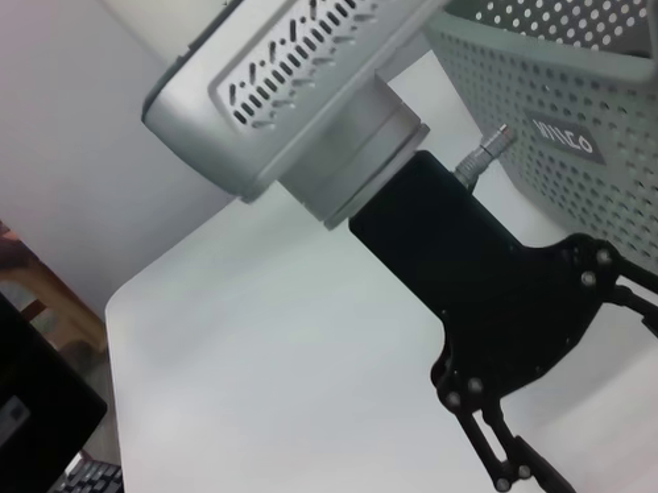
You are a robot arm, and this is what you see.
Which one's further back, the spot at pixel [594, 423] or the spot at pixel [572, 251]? That's the spot at pixel [594, 423].
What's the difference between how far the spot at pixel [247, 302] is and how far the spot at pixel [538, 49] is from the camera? My estimate is 12.4 inches.
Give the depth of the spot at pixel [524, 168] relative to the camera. Depth: 18.0 inches.
